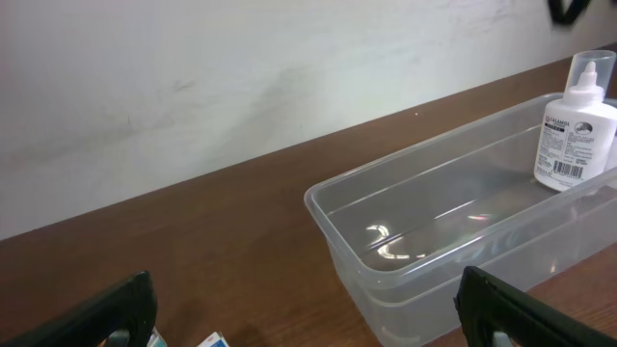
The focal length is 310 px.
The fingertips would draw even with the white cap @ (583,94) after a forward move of 23.4 centimetres.
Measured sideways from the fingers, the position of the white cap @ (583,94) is 26.6 centimetres to the right.
